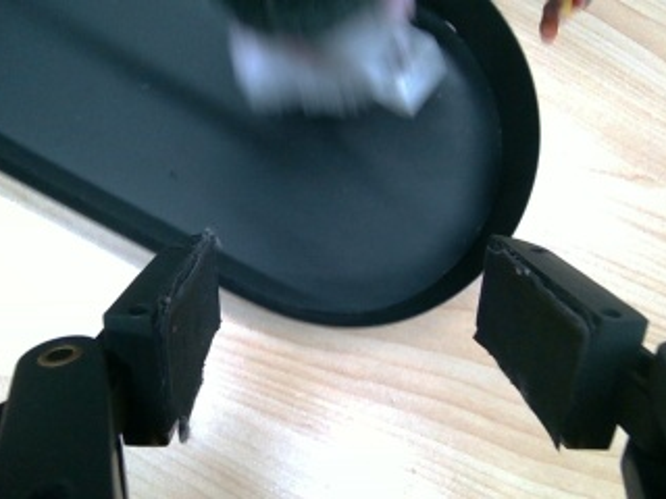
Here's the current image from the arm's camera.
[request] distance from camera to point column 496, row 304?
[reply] 9.9 centimeters
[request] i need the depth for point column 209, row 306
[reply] 9.7 centimeters
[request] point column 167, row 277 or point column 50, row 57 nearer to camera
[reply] point column 167, row 277
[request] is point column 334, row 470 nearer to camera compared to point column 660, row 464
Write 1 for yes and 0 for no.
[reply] 0
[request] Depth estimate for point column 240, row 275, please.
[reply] 19.9 centimeters
